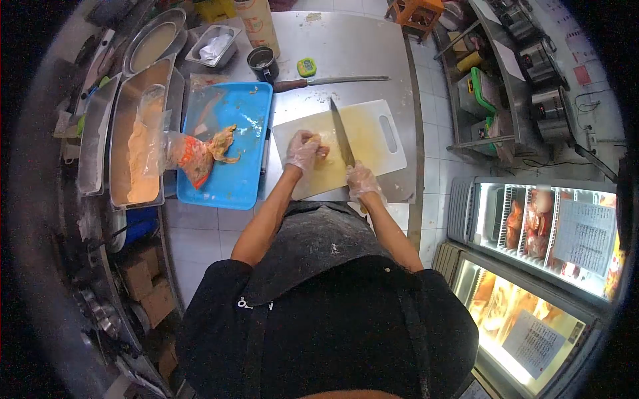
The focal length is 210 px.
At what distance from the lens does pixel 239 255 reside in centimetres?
40.0

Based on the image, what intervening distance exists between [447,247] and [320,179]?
4.471ft

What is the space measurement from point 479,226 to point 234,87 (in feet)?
5.504

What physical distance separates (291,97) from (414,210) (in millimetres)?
1284

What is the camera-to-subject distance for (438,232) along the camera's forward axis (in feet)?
4.931

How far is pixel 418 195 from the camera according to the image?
4.881 ft

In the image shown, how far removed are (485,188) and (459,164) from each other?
29.2 cm

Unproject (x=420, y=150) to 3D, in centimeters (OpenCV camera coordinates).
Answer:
(75.3, -41.1, 140.4)

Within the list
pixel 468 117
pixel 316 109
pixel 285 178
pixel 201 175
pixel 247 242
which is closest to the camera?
pixel 247 242

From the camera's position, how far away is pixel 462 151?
4.250 ft

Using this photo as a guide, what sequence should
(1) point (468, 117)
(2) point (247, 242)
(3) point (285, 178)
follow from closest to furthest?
(2) point (247, 242), (3) point (285, 178), (1) point (468, 117)

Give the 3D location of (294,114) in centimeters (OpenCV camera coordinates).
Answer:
(-9.0, -28.7, 60.9)

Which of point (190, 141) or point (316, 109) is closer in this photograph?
point (190, 141)

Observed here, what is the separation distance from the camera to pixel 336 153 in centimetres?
62.6

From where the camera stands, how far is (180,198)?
1.858 ft

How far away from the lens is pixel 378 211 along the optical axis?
50.4 centimetres

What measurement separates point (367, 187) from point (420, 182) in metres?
1.148

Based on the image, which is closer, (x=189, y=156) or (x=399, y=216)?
(x=189, y=156)

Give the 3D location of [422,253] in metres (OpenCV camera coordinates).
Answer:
(0.863, 0.428, 1.576)

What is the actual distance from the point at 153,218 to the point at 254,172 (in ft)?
3.844

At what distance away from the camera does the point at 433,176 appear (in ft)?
4.843

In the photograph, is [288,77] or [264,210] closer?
[264,210]

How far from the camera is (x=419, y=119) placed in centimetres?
137.3
